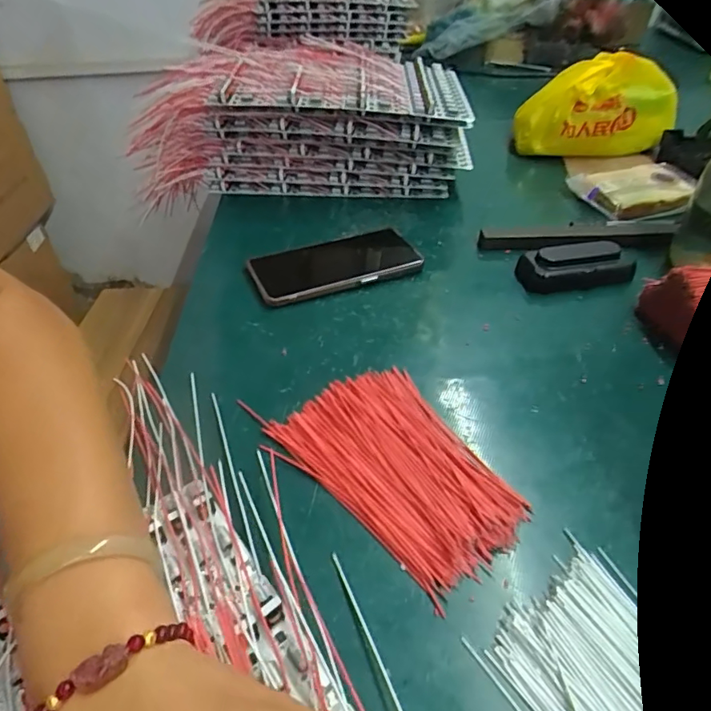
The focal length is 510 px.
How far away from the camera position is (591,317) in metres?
0.452

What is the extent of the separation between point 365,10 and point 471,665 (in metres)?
1.036

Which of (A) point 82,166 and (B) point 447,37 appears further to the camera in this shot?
(A) point 82,166

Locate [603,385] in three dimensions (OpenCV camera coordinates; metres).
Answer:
(0.189, 0.023, 0.391)

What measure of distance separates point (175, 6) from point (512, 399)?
105.2 cm

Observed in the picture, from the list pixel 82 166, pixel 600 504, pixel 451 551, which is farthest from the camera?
pixel 82 166

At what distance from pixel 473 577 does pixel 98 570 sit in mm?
189

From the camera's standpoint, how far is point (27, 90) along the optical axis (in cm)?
122.8

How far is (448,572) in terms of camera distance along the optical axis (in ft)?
0.922

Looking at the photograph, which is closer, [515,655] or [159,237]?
[515,655]

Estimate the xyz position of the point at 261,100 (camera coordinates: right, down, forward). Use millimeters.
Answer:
(-103, -278, 560)

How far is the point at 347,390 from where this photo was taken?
373mm

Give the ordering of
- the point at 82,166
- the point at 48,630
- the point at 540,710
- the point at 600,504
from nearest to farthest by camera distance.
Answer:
the point at 48,630
the point at 540,710
the point at 600,504
the point at 82,166

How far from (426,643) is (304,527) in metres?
0.092

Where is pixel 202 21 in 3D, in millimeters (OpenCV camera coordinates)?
(-294, -644, 988)

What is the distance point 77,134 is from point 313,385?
1.221 metres

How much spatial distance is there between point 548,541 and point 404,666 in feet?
0.363

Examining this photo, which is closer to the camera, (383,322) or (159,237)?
(383,322)

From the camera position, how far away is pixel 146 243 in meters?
1.431

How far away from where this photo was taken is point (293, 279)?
480 millimetres

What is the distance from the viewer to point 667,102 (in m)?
0.635

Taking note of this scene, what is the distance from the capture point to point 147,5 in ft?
3.353

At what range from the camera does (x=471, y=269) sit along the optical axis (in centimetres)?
52.3
